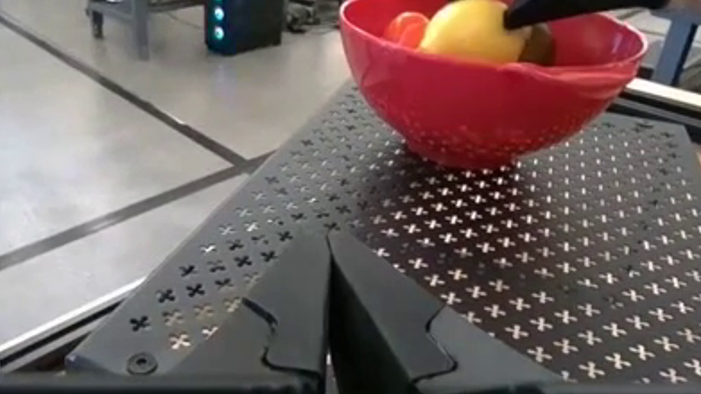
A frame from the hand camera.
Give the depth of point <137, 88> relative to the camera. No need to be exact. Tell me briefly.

That's 2922 millimeters.

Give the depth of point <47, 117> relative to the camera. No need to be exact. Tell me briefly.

That's 2540 millimeters.

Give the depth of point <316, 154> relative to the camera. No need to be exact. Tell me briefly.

That's 310 millimeters.

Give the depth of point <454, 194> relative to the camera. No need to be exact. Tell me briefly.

That's 290 millimeters.

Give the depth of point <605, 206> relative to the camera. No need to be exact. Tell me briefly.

That's 296 millimeters.

